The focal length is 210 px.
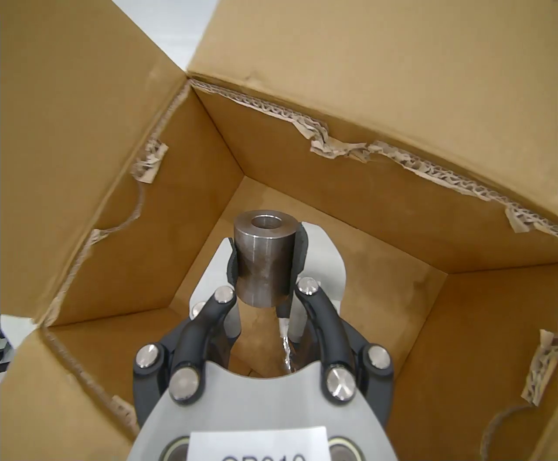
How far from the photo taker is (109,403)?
141 mm

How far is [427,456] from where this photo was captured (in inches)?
5.59

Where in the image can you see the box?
[349,210]

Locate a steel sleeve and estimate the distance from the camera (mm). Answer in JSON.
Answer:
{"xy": [262, 249], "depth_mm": 113}

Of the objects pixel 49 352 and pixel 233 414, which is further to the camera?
pixel 49 352

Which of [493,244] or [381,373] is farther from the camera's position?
[493,244]

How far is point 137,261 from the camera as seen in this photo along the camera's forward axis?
215 mm

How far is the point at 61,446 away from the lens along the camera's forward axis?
13.2 centimetres

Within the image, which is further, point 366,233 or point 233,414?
point 366,233

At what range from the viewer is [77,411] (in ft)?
0.45

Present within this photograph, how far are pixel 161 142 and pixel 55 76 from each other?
0.08 meters

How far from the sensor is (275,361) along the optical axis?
26.0 cm

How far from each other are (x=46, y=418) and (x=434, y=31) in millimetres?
385

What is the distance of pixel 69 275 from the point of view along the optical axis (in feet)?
0.55

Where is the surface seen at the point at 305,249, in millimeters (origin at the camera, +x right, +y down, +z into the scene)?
(17, 9, 101)

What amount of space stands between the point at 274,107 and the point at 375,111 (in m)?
0.07

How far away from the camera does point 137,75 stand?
0.15 meters

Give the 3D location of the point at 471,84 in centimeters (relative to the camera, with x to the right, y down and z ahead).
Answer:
(12.8, -9.2, 11.6)

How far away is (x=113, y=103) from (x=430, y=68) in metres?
0.22
